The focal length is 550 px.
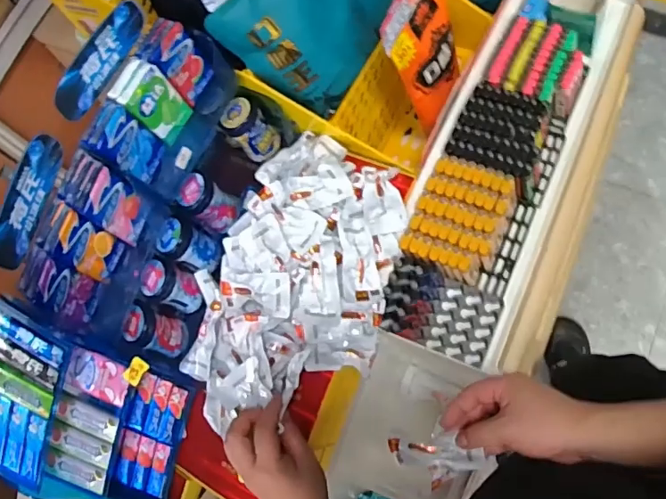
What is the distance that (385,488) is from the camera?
0.703m

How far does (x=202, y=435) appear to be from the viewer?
60.2 cm

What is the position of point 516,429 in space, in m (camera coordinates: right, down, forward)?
(0.146, 0.155, 0.428)

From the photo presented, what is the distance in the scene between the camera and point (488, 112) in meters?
0.599

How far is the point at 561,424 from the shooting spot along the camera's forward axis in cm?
40.1

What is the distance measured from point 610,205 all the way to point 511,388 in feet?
3.750

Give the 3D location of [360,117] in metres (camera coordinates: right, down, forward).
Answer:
(0.030, -0.161, 0.665)

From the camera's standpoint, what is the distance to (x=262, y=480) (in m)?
0.495

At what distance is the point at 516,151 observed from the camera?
1.879 ft

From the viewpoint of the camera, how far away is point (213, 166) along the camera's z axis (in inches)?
29.48

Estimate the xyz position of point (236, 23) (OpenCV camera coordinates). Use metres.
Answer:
(-0.117, -0.228, 0.543)

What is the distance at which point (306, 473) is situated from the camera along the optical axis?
51.5 cm

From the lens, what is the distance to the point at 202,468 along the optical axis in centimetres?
60.4
